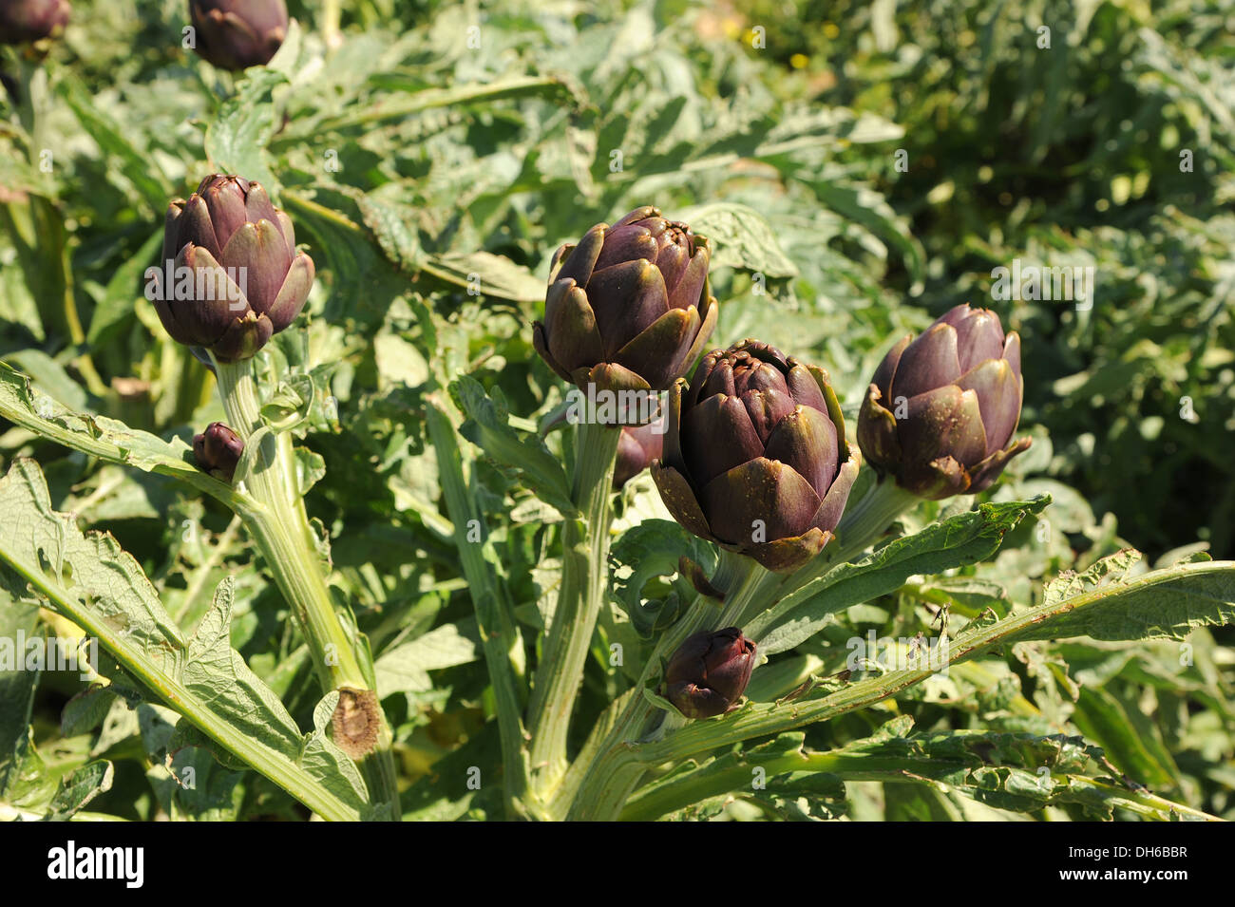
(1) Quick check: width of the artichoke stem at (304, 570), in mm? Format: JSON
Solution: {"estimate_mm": 22}
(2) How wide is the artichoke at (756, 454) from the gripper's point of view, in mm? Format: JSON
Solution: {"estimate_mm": 91}
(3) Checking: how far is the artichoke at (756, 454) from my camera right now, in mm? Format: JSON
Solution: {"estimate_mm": 618}
